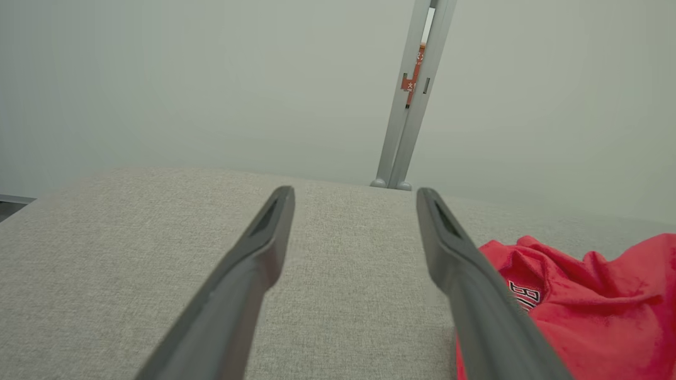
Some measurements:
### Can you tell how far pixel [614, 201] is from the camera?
0.841 metres

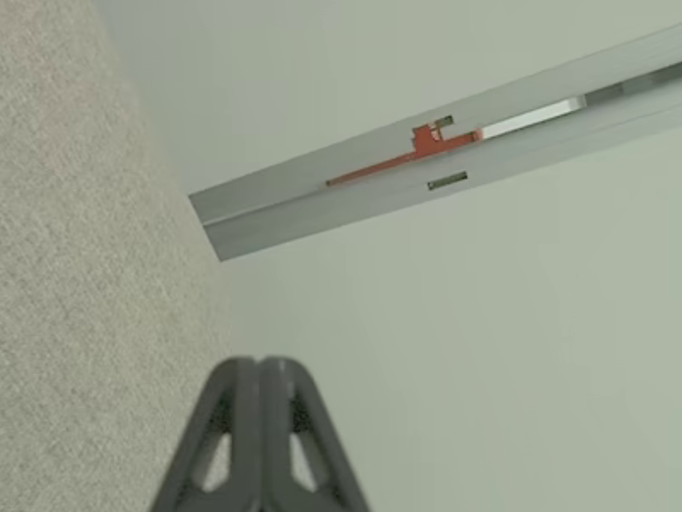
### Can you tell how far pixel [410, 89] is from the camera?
0.731 metres

